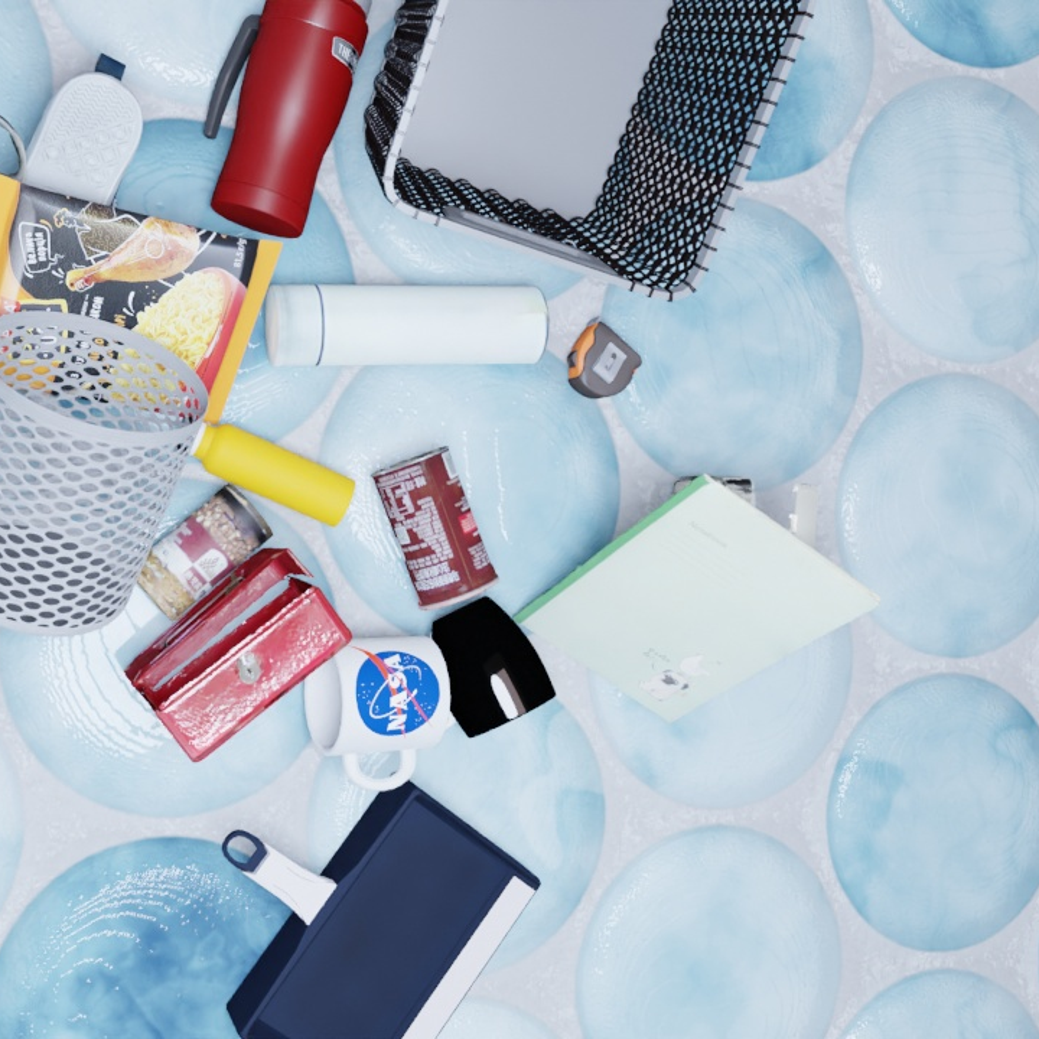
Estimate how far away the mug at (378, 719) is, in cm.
106.0
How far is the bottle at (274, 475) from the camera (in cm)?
106.6
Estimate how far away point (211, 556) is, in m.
1.02
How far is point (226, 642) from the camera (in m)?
0.98
